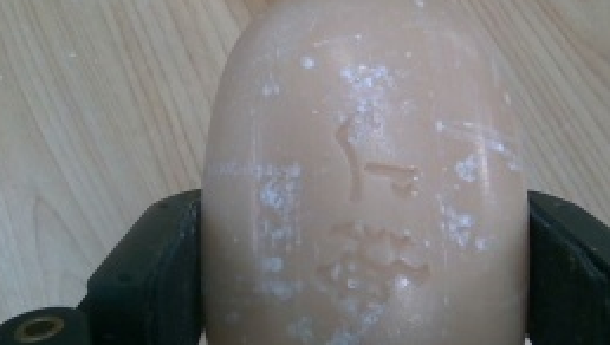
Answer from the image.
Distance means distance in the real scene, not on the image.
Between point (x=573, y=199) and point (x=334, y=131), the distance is 14.1 centimeters.
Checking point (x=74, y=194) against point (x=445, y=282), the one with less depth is point (x=445, y=282).
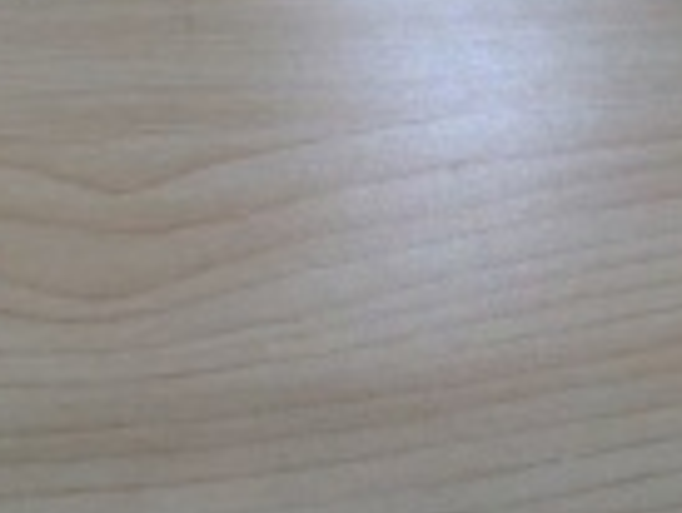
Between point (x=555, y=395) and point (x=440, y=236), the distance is 3.9 centimeters.
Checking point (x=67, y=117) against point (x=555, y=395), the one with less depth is point (x=555, y=395).
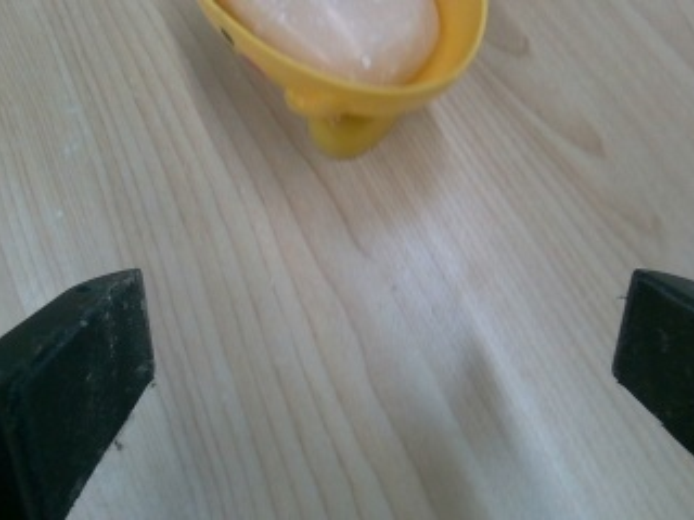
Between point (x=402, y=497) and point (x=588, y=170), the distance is 13.0 centimeters.
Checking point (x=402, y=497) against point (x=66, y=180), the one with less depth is point (x=402, y=497).
